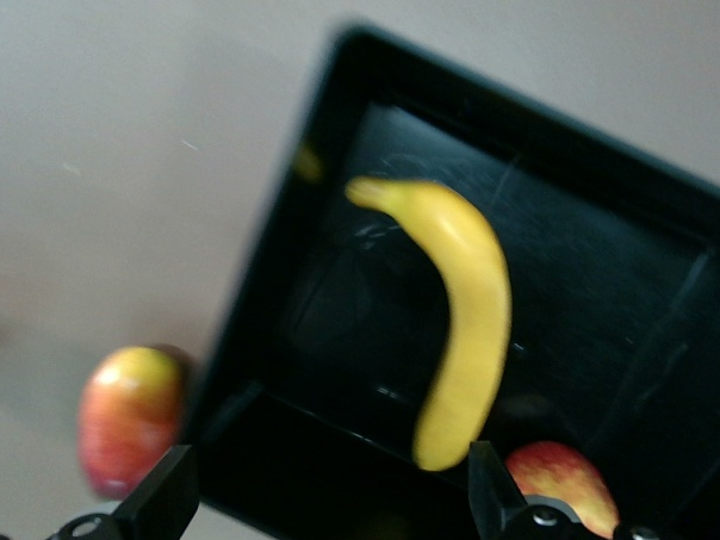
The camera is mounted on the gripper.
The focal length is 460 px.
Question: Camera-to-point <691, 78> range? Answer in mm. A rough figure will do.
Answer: 250 mm

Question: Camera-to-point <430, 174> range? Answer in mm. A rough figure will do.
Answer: 282 mm

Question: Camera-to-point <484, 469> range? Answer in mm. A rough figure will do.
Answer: 129 mm

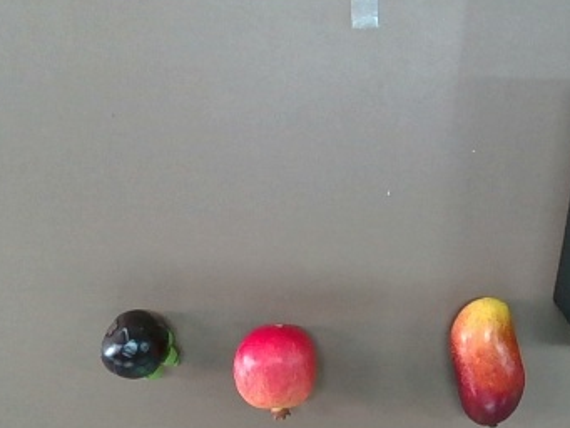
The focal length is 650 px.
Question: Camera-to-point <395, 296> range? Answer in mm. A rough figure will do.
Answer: 619 mm

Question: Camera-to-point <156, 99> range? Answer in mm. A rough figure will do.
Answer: 619 mm

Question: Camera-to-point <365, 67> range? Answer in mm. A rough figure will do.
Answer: 595 mm

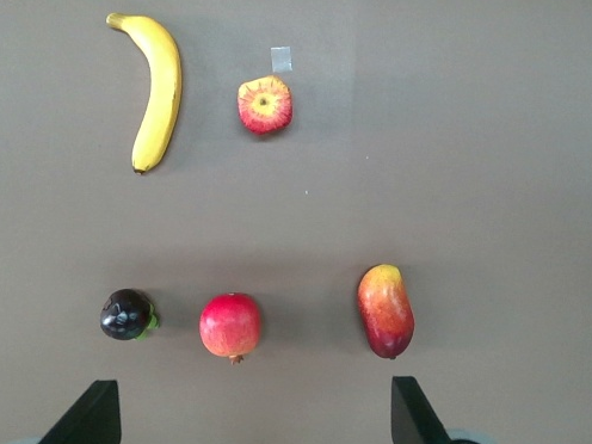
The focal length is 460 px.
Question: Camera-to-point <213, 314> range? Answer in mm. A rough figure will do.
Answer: 557 mm

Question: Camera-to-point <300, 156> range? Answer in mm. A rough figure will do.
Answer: 589 mm

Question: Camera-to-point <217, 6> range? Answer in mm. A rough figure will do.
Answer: 555 mm

